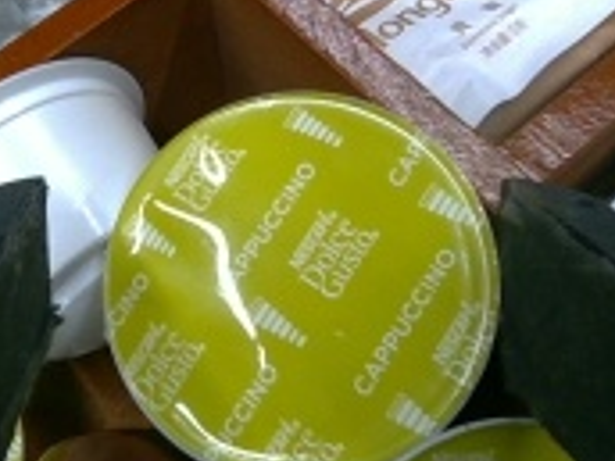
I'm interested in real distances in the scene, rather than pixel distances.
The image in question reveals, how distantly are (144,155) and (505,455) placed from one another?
66mm

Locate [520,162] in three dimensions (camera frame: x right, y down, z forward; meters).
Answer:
(0.029, -0.010, 0.111)

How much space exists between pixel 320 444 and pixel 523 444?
0.98 inches

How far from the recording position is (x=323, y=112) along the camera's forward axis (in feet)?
0.36

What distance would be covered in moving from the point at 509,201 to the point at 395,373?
27 millimetres

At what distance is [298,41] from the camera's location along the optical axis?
0.391 ft

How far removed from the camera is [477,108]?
0.13 meters

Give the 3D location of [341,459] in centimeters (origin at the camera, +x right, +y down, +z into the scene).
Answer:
(0.4, 2.8, 10.0)

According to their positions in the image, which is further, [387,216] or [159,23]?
[159,23]

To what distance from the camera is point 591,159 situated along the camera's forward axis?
0.388 ft

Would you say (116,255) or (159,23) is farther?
(159,23)

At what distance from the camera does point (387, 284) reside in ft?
0.34

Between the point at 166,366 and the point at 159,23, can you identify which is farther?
the point at 159,23

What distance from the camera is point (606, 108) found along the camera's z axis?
0.373 ft

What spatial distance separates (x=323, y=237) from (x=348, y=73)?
2.7 centimetres

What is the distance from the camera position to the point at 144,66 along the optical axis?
0.436 feet

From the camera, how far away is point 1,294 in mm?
74

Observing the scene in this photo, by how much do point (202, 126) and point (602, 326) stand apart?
59 millimetres

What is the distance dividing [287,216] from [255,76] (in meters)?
0.04

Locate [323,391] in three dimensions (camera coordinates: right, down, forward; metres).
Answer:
(0.002, 0.020, 0.102)

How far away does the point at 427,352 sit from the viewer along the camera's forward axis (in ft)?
0.34
